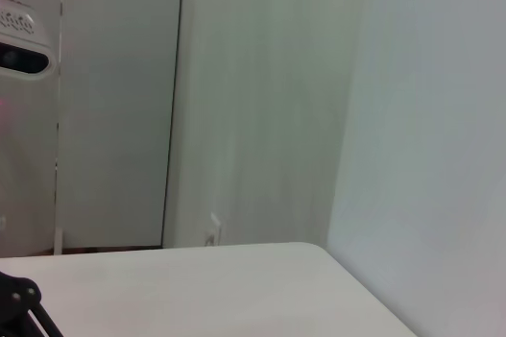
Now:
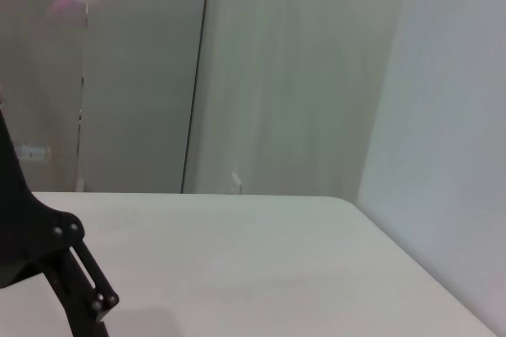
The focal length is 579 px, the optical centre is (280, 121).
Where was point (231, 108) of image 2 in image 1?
[208, 150]
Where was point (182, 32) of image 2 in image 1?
[156, 76]
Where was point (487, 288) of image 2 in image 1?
[449, 328]
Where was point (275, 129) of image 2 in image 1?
[250, 169]
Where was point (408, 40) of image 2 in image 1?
[364, 86]
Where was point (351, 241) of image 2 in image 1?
[320, 286]
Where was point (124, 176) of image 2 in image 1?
[103, 223]
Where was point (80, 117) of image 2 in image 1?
[56, 164]
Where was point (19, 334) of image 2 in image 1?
out of view
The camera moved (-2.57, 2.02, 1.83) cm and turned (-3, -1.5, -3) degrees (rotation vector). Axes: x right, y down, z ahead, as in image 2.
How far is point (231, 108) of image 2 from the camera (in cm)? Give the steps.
In image 1: (208, 150)
Lens distortion: small
Without the rotation = (208, 150) rotated by (3, 1.5, 3) degrees = (223, 116)
Shift in x = 223 - 231 = -8 px, too small to triangulate
Depth by eye: about 156.5 cm
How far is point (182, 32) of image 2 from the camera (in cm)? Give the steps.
In image 1: (156, 76)
Lens distortion: small
Without the rotation = (156, 76) rotated by (3, 1.5, 3) degrees = (174, 40)
Shift in x = 174 - 182 = -8 px, too small to triangulate
Depth by eye: about 172.1 cm
